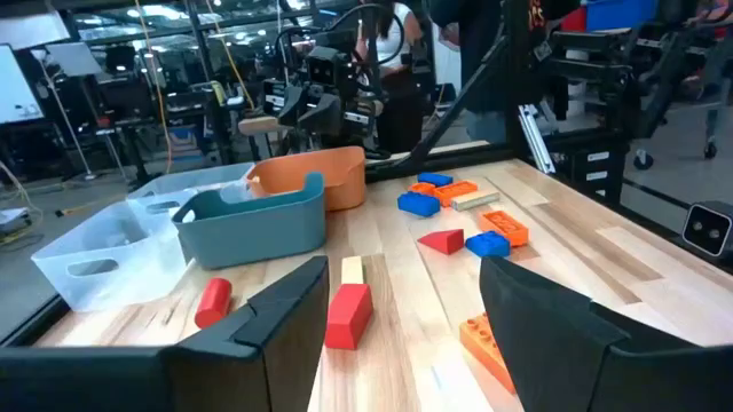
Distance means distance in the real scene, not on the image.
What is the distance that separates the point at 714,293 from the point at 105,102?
4.81 meters

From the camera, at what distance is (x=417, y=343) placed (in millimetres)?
332

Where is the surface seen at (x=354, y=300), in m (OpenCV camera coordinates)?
(-0.015, 0.087, 0.355)

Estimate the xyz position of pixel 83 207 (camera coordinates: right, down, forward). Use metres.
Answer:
(-2.902, -0.023, 3.709)

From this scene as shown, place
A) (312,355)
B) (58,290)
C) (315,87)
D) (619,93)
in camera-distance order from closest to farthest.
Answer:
(312,355) → (58,290) → (315,87) → (619,93)

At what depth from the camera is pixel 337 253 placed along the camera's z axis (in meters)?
0.51

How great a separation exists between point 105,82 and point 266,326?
478.8 cm

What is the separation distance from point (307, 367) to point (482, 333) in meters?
0.26

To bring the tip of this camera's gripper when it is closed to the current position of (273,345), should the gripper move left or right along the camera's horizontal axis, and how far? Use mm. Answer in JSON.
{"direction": "left", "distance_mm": 27}

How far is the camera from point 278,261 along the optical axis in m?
0.51

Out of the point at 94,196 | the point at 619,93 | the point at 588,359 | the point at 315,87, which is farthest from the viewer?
the point at 94,196

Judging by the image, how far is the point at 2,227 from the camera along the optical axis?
10.878 ft

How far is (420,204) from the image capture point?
581 millimetres

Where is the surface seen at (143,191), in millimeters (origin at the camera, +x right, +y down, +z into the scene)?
(-408, -33, 663)

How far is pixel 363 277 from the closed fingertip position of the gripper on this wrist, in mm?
343

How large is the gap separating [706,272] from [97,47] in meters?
5.27

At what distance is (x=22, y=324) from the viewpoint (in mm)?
419

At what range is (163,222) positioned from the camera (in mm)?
619

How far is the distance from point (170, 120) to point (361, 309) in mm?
4569

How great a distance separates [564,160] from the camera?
31.36 inches

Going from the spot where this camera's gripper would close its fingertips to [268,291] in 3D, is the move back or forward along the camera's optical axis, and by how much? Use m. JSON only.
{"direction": "back", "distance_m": 0.029}

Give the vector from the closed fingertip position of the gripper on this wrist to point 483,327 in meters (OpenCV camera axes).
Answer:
(0.086, 0.080, 0.202)

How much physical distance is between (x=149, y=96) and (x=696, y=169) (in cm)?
504.3

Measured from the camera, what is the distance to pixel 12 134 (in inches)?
172.30

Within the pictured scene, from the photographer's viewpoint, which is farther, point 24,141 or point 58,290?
point 24,141

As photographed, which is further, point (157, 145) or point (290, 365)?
point (157, 145)

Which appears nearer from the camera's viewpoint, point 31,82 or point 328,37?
point 328,37
